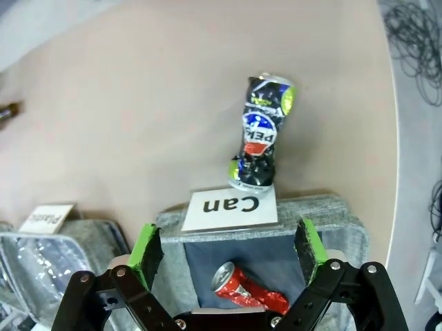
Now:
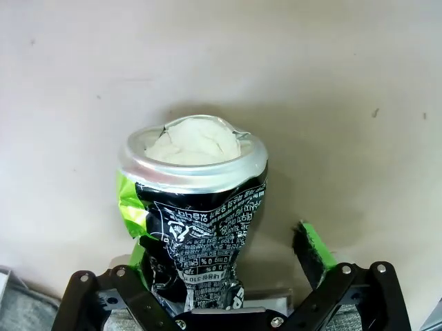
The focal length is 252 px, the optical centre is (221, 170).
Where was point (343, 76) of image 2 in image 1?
[291, 73]
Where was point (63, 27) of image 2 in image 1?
[178, 46]
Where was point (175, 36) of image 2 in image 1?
[228, 57]
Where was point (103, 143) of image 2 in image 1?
[190, 98]
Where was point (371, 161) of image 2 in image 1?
[307, 108]
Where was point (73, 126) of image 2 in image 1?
[176, 90]
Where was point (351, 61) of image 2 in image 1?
[294, 68]
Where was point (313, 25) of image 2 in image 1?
[279, 55]
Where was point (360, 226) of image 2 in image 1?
[308, 143]
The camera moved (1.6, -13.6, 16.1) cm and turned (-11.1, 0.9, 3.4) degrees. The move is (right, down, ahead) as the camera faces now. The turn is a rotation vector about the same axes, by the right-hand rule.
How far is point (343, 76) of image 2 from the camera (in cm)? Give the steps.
Match in image 1: (291, 73)
Lens distortion: too large to triangulate
Depth by eye ~ 10.4 cm
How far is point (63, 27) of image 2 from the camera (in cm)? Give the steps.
Match in image 1: (178, 46)
Lens distortion: too large to triangulate
Depth by eye ~ 10.6 cm
